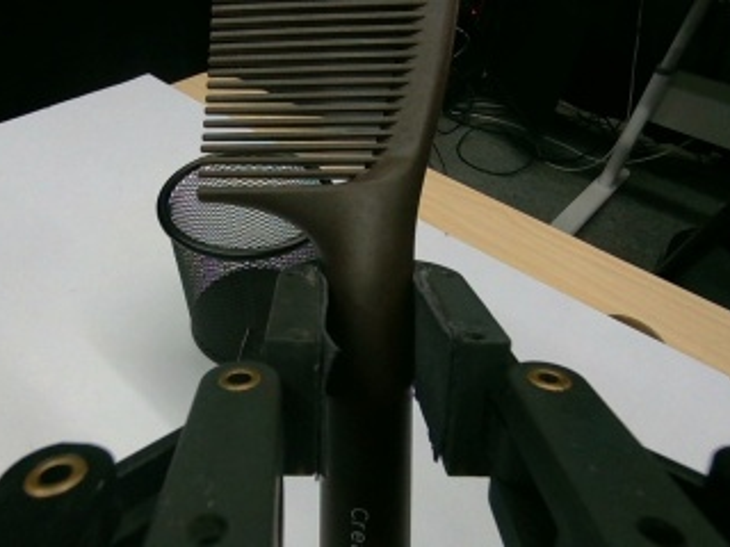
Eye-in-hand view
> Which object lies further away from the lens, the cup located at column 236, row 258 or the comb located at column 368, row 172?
The cup
